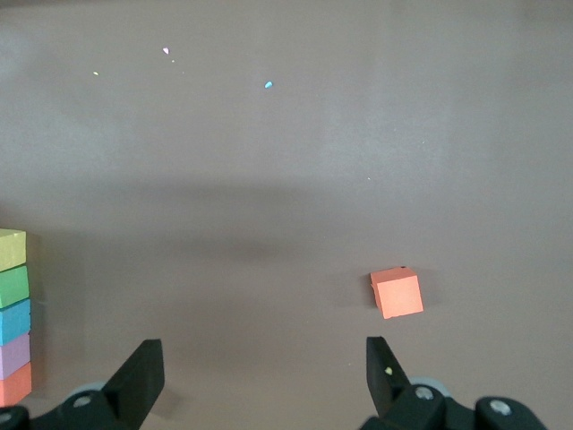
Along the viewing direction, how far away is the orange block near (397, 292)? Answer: 0.528m
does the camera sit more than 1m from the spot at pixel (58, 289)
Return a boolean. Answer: false
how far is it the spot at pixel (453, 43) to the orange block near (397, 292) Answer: 0.392m
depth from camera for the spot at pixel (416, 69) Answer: 0.536m
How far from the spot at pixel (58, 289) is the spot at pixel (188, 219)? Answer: 0.285m
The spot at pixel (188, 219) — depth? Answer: 0.596m
